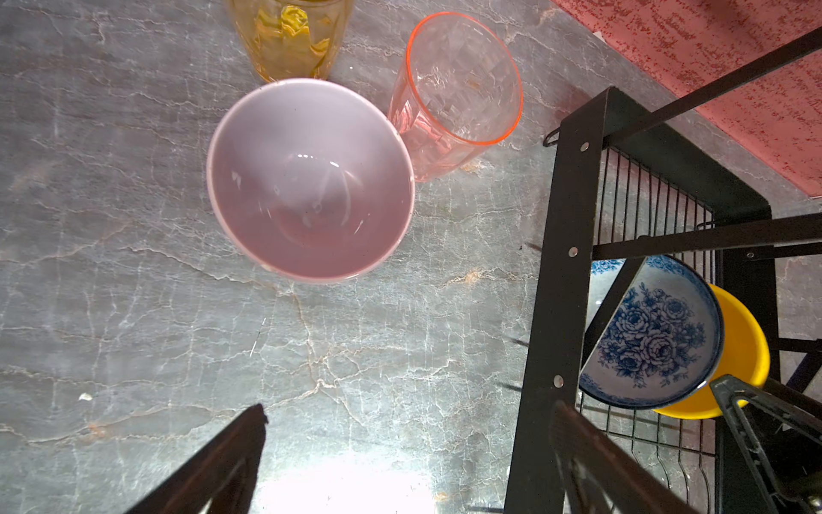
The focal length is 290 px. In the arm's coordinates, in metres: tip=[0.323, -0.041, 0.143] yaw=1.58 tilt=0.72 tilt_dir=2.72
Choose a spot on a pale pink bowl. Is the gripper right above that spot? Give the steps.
Pale pink bowl: pixel (306, 178)
Spot straight below the gripper: (343, 359)
Offset right in the picture ≈ -0.033 m
Offset up in the picture ≈ 0.129 m
Picture right, in the arm's axes = (cos(yaw), sin(yaw)) = (cos(1.58), sin(1.58)) = (-0.009, 1.000)
Picture up, in the arm's axes = (-sin(yaw), cos(yaw)) = (-1.000, -0.009)
Move = offset right × picture right + offset up × picture up = -0.033 × (-0.009, 1.000) + 0.129 × (-1.000, -0.009) = (-0.129, -0.034) m
Target = tip + move = (0.323, -0.041) + (-0.129, -0.034) = (0.194, -0.075) m
Distance to move = √((-0.129)² + (-0.034)²) = 0.133 m
Lined up (within 0.02 m)? 0.133 ≥ 0.02, so no
